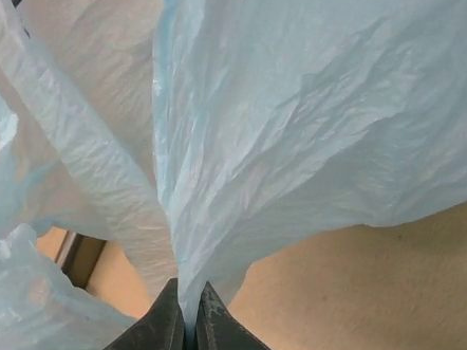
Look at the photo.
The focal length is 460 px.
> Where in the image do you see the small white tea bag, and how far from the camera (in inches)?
Not visible
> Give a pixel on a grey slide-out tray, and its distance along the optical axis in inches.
Can't see any grey slide-out tray
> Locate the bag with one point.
<374, 89>
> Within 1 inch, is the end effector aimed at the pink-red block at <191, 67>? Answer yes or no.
Not in view
